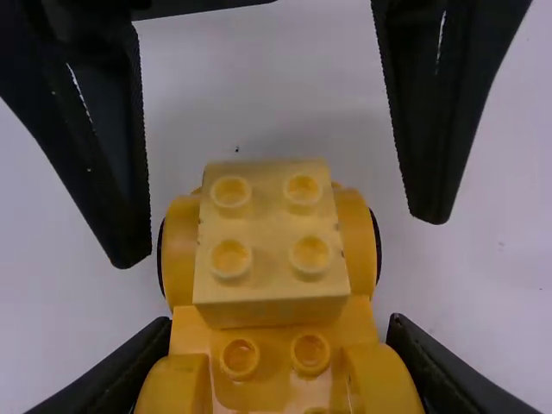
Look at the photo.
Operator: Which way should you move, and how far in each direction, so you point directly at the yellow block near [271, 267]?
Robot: Correction is 0.1 in left and 1.2 in up.
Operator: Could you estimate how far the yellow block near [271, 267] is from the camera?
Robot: 2.8 in or so.
